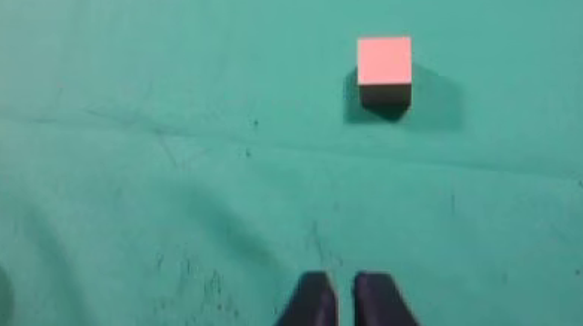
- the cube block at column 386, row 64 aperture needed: 3.0 cm
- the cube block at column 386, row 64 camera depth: 42.3 cm
